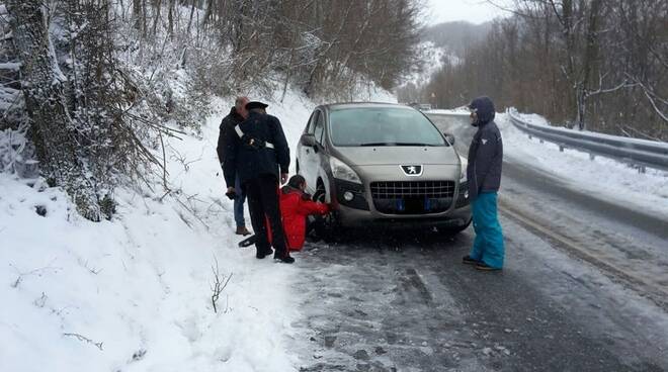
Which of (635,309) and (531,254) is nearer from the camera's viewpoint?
(635,309)

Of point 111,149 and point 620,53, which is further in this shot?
point 620,53

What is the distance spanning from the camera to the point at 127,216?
221 inches

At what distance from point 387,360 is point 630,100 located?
96.7ft

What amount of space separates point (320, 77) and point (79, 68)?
2112 cm

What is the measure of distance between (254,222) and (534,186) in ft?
23.5

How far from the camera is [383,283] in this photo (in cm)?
562

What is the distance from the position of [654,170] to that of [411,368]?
34.4 feet

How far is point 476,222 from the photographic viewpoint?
6.20 meters

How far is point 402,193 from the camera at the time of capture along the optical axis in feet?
21.9

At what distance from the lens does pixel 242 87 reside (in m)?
17.5

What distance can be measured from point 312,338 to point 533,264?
2.98 m

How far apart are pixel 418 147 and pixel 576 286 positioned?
2.82m

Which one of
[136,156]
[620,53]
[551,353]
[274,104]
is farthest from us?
[620,53]

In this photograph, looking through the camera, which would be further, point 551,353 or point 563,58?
point 563,58

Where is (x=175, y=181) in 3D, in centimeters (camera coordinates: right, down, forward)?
(-230, -7, 833)

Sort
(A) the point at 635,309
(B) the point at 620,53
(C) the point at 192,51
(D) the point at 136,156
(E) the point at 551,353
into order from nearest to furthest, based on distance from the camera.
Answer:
(E) the point at 551,353
(A) the point at 635,309
(D) the point at 136,156
(C) the point at 192,51
(B) the point at 620,53

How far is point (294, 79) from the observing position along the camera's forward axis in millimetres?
24812

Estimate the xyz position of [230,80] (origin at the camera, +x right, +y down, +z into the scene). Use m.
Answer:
(-2.96, -3.02, 16.38)

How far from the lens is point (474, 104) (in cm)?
609

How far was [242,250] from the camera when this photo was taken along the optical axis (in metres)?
6.69

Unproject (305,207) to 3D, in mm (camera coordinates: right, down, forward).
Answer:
(-339, 255, 6730)

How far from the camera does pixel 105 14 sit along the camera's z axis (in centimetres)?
539
